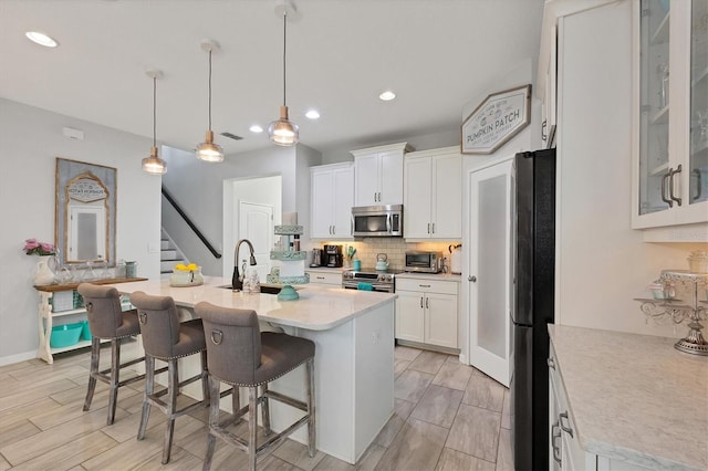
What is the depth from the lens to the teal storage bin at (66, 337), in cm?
342.2
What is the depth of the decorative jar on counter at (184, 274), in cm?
271.9
